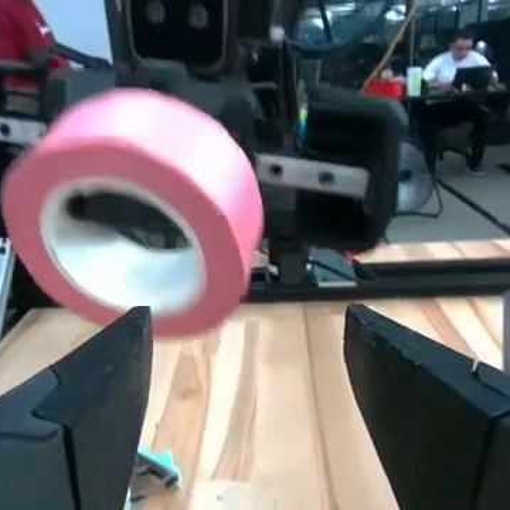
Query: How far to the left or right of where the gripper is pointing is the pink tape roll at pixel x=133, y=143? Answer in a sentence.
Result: The lateral shift required before the jaws line up with the pink tape roll at pixel x=133, y=143 is 0.03 metres left.
